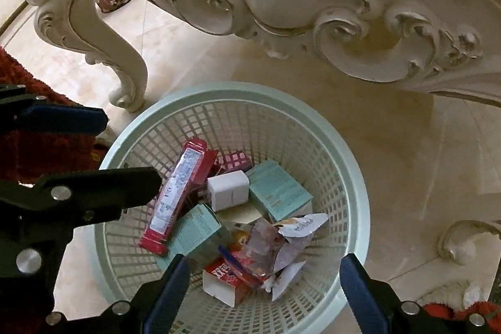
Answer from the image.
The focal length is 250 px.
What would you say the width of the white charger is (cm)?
4.8 centimetres wide.
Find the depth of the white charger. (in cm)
Around 28.0 centimetres.
